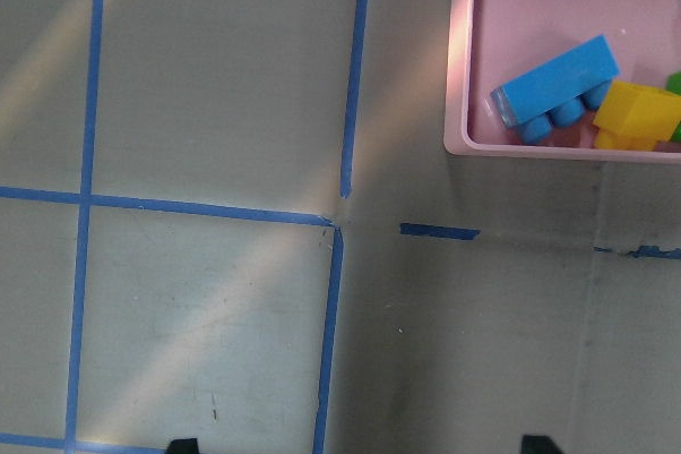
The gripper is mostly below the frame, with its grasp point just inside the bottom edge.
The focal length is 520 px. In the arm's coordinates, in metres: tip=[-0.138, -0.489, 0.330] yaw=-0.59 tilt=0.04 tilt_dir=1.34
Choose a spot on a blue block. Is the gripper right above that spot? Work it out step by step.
Blue block: pixel (569, 85)
Where the gripper would land: (340, 290)
Gap right in the picture ≈ 0.197 m
Gap up in the picture ≈ 0.180 m
Picture right, in the arm's axes = (cos(yaw), sin(yaw)) = (cos(-0.59), sin(-0.59)) = (0.831, -0.556)
Picture up, in the arm's axes = (-sin(yaw), cos(yaw)) = (0.556, 0.831)
Move = gap right × picture right + gap up × picture up = 0.197 × (0.831, -0.556) + 0.180 × (0.556, 0.831) = (0.264, 0.040) m
Goal = tip + move = (-0.138, -0.489) + (0.264, 0.040) = (0.126, -0.449) m
Distance to move = √(0.264² + 0.040²) = 0.267 m
Lined up (within 0.02 m)? 0.267 ≥ 0.02, so no
